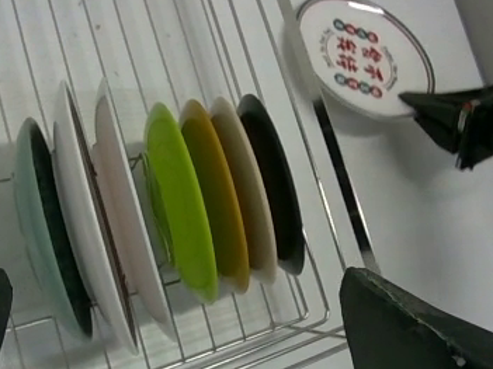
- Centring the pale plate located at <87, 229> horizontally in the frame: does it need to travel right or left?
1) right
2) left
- 1
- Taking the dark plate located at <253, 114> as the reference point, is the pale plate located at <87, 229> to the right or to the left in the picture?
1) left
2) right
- 1
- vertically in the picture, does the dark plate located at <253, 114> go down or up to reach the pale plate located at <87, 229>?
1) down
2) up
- 1
